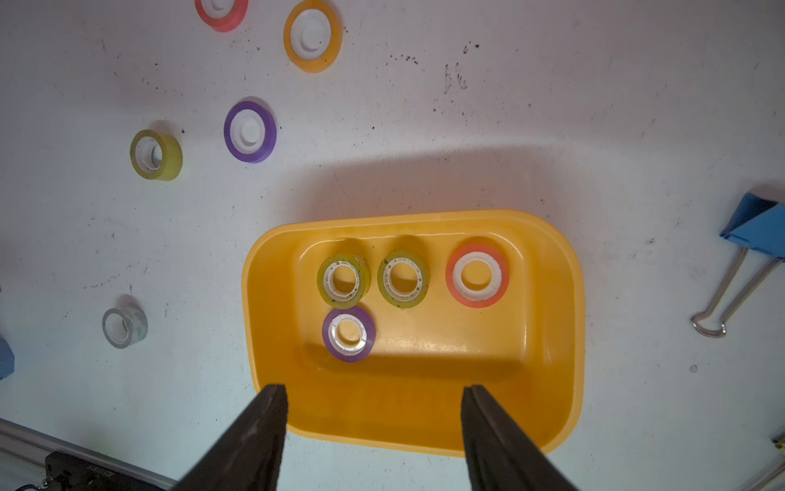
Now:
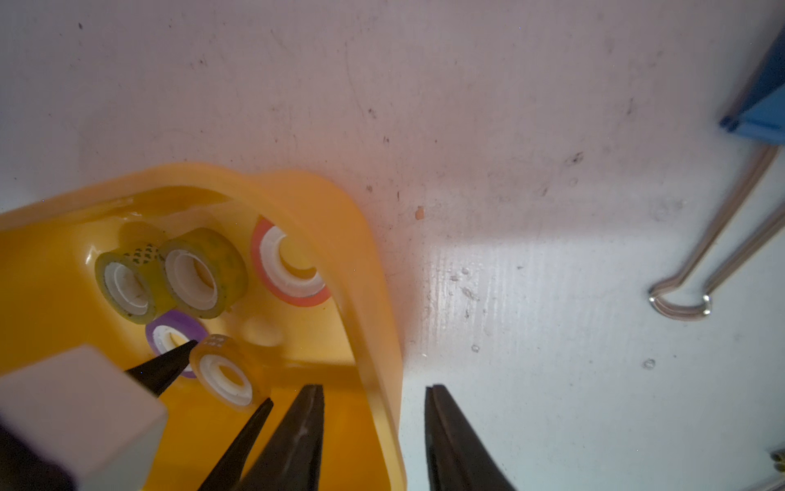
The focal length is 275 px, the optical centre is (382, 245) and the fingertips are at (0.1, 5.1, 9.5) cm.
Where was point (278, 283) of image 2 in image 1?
[458, 289]
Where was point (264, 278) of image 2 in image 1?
[450, 285]
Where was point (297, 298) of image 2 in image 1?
[470, 301]
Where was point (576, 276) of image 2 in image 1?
[650, 306]
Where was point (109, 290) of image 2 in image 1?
[323, 281]
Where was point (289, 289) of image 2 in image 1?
[465, 294]
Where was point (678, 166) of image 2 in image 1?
[702, 252]
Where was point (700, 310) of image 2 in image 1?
[720, 332]
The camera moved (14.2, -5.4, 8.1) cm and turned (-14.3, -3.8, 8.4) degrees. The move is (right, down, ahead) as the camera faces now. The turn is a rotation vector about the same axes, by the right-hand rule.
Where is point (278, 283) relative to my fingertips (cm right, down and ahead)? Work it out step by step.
In image 1: (458, 289)
Lens distortion: small
Without the rotation = (458, 289) rotated by (14.3, 3.8, -8.4) degrees = (478, 207)
Parallax in x = 478 - 278 = 200 px
Pixels from centre = 478 - 382 = 96 px
Depth = (focal length · move right - pixels from centre · move ahead) / parallax = (275 · 14.2 - 96 · 8.1) / 200 = (3905 - 777.6) / 200 = 3127.4 / 200 = 15.6 cm
Right of the camera ≈ -5.9 cm
Down from the camera ≈ 2.0 cm
From the fingertips = (right, down, depth) - fingertips = (-5.9, 2.0, 15.6) - (0.1, 5.1, 9.5) = (-6.0, -3.1, 6.1) cm
Is that point where the fingertips would close? no
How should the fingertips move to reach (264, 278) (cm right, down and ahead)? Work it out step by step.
In image 1: (450, 285)
Lens distortion: small
Without the rotation = (450, 285) rotated by (14.3, 3.8, -8.4) degrees = (470, 204)
Parallax in x = 470 - 264 = 206 px
Pixels from centre = 470 - 382 = 88 px
Depth = (focal length · move right - pixels from centre · move ahead) / parallax = (275 · 14.2 - 88 · 8.1) / 206 = (3905 - 712.8) / 206 = 3192.2 / 206 = 15.5 cm
Right of the camera ≈ -6.7 cm
Down from the camera ≈ 1.7 cm
From the fingertips = (right, down, depth) - fingertips = (-6.7, 1.7, 15.5) - (0.1, 5.1, 9.5) = (-6.8, -3.4, 6.0) cm
Is that point where the fingertips would close? no
